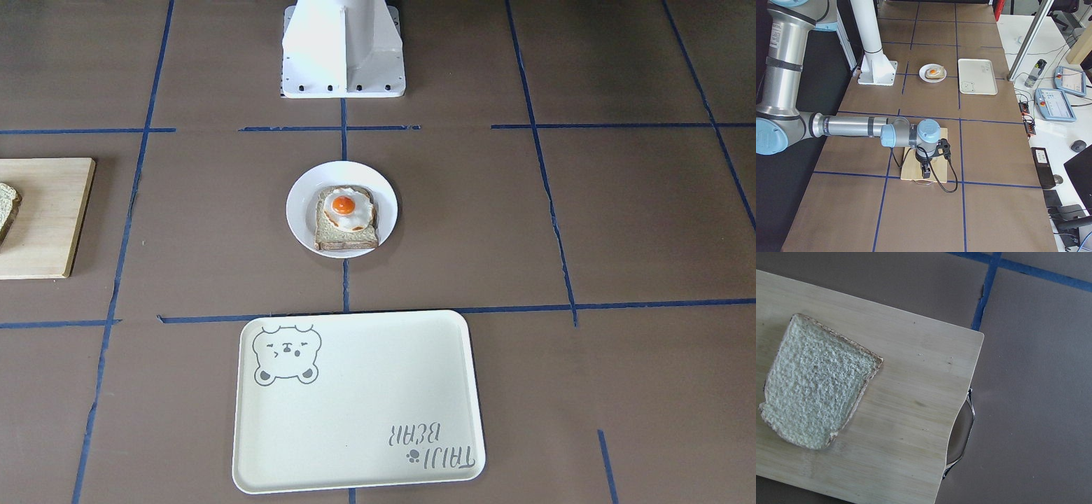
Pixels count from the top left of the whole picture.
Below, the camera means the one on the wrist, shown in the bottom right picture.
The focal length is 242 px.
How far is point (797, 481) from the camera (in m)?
0.297
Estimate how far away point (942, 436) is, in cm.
29.0
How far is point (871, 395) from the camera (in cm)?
28.6
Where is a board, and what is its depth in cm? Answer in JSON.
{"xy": [914, 410], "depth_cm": 28.7}
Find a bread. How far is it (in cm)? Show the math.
Position in the image: (816, 388)
Edge pixels: (782, 438), (839, 335)
Size in the image = √((839 - 782)² + (438 - 335)²) = 118 px
Physical size ≈ 14.2 cm
Depth = focal length · physical size / size in the image = 242 · 14.2 / 118 = 29.1 cm
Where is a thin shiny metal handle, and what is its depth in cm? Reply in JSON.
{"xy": [972, 417], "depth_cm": 29.9}
